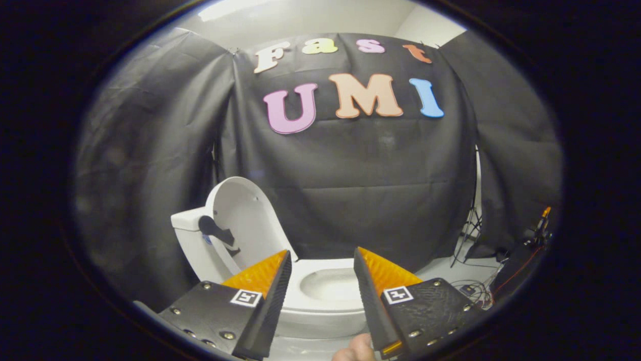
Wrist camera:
1. Does the camera see pixel (189, 153) at a greater distance than the floor @ (441, 268)? Don't guess: give "unknown" if it isn't shown.
No.
2. Depth estimate for pixel (296, 166), please. Give it in centimeters. Digits only.
85.2
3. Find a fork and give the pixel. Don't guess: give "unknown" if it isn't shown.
unknown
